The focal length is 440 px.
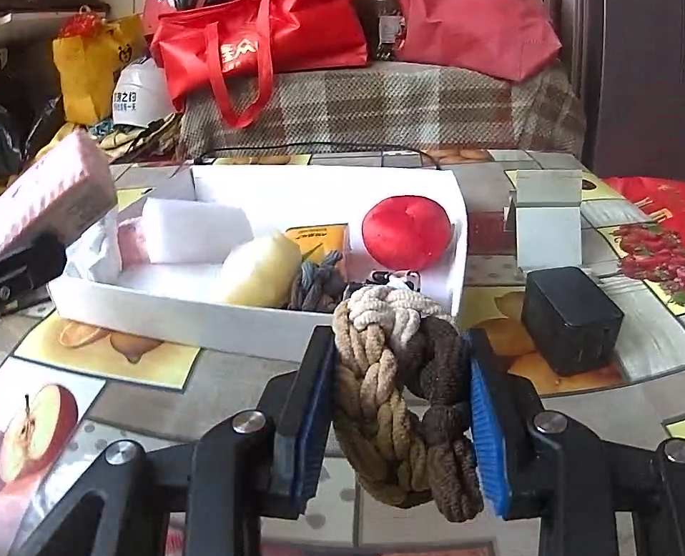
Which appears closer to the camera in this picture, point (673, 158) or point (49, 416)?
point (49, 416)

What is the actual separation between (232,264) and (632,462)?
243 mm

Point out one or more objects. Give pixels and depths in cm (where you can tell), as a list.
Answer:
- white box (260,320): 24.0 cm
- braided rope ring (398,383)

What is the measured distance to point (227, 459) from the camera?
7.0 centimetres

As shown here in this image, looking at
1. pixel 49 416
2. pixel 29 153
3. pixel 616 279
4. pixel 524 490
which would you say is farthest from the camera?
pixel 29 153

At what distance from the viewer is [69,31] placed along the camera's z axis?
73.6cm

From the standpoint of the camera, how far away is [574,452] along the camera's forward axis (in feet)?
0.21

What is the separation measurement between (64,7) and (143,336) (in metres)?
1.04

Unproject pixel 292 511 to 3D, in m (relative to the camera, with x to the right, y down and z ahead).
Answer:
(-0.010, 0.040, 0.068)

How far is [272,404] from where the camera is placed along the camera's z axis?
3.56 inches

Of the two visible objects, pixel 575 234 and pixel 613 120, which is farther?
pixel 613 120

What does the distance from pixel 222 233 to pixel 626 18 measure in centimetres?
71.7

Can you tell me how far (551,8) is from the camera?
690mm

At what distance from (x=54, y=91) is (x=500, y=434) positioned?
1197 mm

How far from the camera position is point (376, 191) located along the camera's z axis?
1.438 ft

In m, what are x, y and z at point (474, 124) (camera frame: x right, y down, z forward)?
(0.213, -0.249, 0.665)

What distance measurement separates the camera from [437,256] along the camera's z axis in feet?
1.04

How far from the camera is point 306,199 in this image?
0.46m
